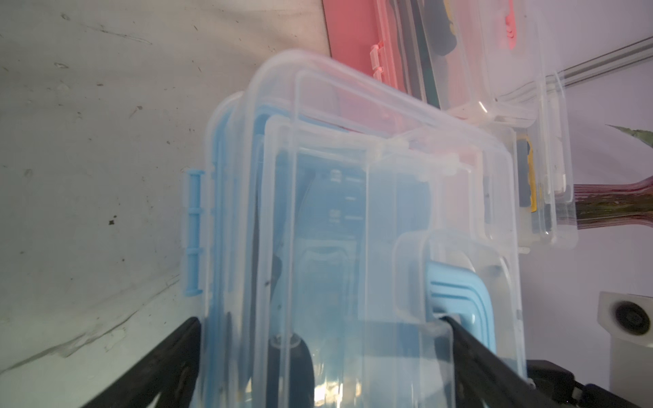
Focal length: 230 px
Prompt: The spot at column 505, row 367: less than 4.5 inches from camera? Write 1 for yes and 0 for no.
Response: 1

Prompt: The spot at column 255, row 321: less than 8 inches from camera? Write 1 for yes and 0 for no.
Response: 1

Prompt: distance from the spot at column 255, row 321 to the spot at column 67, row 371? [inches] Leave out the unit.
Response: 4.7

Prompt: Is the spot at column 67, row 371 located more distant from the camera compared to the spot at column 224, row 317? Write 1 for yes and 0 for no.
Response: 1

